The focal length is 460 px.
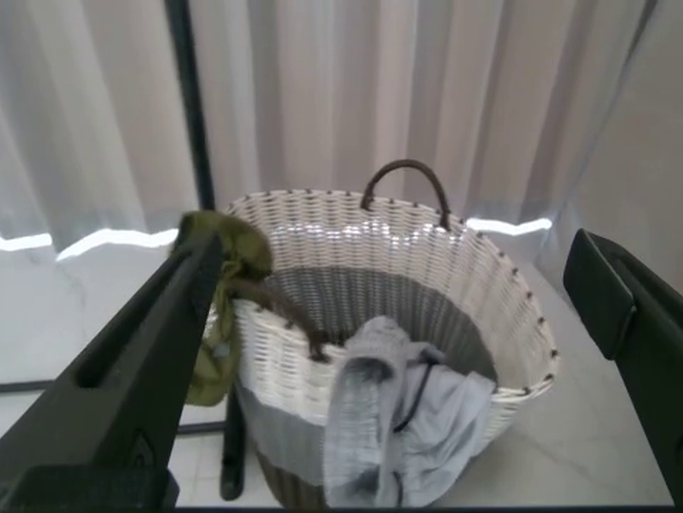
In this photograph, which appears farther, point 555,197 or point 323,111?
point 555,197

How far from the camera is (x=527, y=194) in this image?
149.3 cm

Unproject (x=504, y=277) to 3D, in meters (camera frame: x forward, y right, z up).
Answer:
(0.612, 0.220, -0.028)

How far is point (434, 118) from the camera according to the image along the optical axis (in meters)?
1.314

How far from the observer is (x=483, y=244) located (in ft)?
2.102

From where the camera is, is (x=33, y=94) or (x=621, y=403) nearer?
(x=621, y=403)

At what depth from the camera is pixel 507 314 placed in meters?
0.619

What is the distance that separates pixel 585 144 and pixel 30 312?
5.266 ft

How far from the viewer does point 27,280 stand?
4.079 ft

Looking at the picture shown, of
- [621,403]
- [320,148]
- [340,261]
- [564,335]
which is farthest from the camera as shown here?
[320,148]

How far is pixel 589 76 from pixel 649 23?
23.4 centimetres

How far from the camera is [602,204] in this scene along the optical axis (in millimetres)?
1162

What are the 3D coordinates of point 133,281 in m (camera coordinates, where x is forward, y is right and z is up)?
(1.249, -0.553, -0.067)

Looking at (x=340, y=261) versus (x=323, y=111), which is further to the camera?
(x=323, y=111)

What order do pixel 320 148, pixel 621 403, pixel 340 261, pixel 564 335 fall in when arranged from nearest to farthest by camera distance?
pixel 340 261, pixel 621 403, pixel 564 335, pixel 320 148

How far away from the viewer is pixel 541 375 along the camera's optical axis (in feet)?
1.631

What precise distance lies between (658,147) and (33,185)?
5.298 feet

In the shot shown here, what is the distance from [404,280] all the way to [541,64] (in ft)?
2.865

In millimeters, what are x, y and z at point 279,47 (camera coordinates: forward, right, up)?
(1180, -156, 530)

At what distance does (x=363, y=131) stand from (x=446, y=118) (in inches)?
9.47

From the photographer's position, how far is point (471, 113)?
129.9cm

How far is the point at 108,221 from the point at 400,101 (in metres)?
0.943

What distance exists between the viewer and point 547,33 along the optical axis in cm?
121.7
